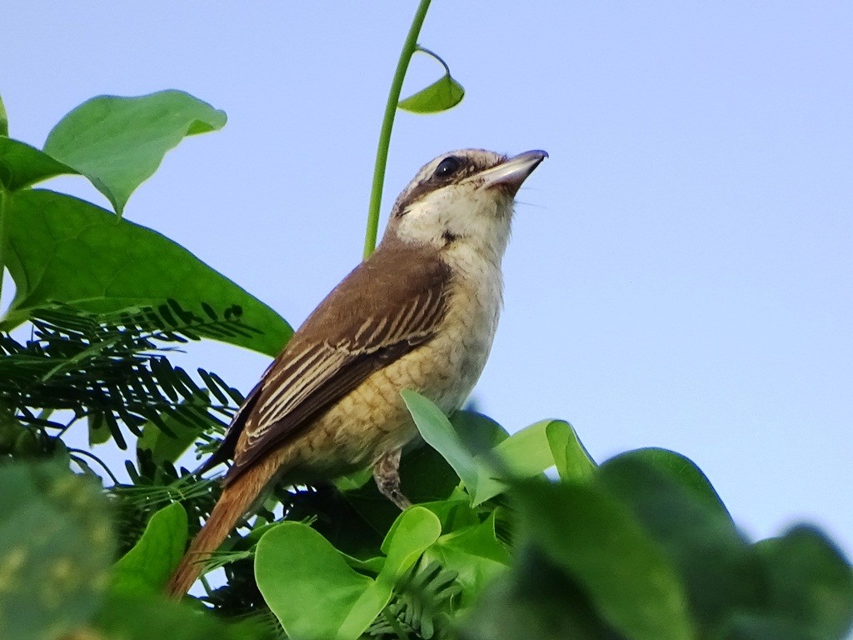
lens-to-surface at (59, 484) distance: 0.233 metres
depth to the bird: 0.547 metres
lens-to-surface at (456, 345) distance: 0.554 metres
true distance the surface at (106, 148) to the bird at (378, 347): 0.168 metres
camera-nearest of the surface at (106, 148) and the surface at (439, 337): the surface at (106, 148)
